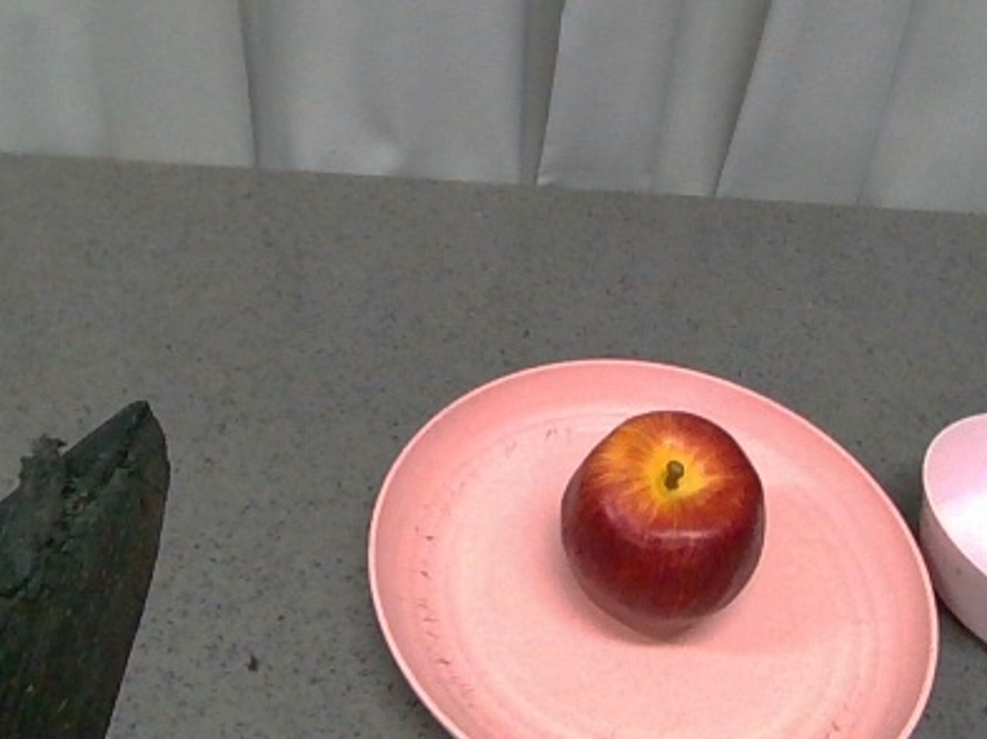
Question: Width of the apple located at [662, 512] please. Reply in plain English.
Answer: The apple located at [662, 512]: about 3.2 inches.

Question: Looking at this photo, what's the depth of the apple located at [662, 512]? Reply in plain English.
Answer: The apple located at [662, 512] sits about 14.6 inches away.

